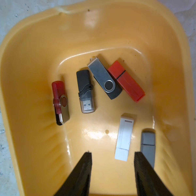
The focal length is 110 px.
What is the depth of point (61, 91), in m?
0.148
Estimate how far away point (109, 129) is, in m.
0.154
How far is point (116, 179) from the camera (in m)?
0.160
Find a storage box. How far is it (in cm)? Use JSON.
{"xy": [29, 76], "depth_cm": 12.0}
